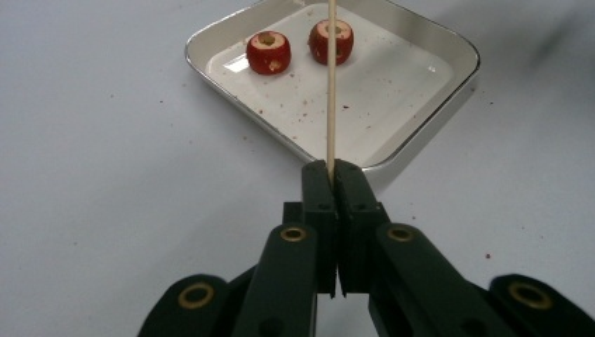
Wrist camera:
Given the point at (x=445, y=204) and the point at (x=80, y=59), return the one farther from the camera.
point at (x=80, y=59)
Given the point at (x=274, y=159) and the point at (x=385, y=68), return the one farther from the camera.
point at (x=385, y=68)
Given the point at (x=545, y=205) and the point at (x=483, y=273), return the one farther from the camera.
point at (x=545, y=205)
